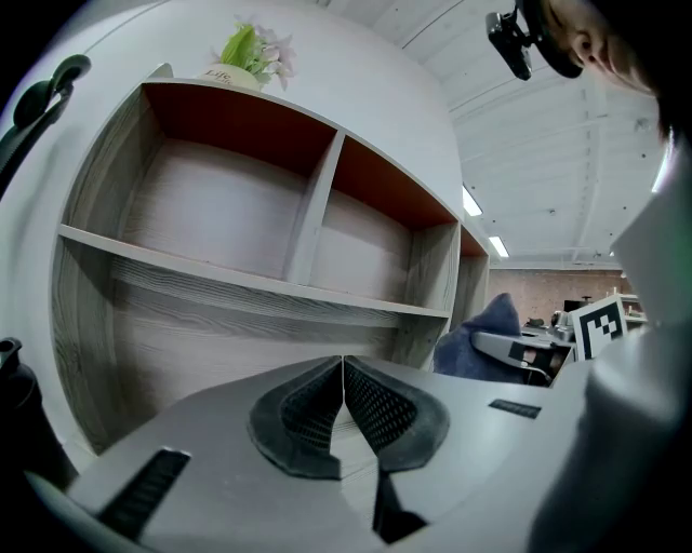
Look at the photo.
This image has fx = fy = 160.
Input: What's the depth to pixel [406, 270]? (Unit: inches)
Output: About 16.6 in
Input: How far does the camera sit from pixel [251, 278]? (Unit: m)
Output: About 0.135 m
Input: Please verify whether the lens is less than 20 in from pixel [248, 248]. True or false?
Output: True
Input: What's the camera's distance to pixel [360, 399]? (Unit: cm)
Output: About 8.5 cm
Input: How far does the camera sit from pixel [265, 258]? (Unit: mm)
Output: About 262 mm
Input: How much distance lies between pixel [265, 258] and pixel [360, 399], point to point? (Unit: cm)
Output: About 25.0 cm
